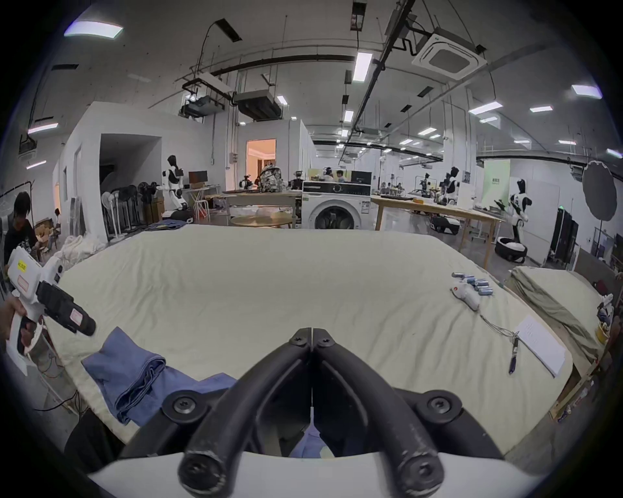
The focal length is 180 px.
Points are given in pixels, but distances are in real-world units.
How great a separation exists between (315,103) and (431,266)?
9.074m

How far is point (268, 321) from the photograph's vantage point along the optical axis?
1.228 ft

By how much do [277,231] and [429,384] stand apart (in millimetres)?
961

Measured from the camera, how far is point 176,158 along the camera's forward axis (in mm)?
3928

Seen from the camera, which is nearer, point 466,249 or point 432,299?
point 432,299

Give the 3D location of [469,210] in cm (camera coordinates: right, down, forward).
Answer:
(173.7, -42.4, 151.2)

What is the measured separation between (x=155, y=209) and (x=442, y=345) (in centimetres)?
556.1

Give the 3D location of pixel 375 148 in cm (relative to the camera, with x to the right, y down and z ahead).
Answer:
(276.2, -435.6, 691.4)

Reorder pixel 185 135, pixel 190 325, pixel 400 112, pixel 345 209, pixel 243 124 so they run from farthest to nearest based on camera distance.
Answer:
pixel 400 112 > pixel 243 124 > pixel 185 135 > pixel 345 209 > pixel 190 325

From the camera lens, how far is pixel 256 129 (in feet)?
18.025

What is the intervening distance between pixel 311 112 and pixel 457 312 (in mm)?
9321

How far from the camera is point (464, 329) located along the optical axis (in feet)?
1.025

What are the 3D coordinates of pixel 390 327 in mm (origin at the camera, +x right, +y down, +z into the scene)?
(172, 171, 358)

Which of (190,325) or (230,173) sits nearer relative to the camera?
(190,325)

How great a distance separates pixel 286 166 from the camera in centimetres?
597.0

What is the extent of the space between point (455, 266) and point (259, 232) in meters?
0.993

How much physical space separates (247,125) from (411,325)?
7.336 meters

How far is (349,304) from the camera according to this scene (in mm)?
436

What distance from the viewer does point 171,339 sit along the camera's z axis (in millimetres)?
280

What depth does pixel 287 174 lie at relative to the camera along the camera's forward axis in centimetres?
606.4

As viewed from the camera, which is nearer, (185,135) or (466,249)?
(466,249)

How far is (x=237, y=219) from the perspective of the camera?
1.942m

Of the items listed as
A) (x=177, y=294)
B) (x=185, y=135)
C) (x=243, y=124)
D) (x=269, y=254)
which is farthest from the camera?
(x=243, y=124)
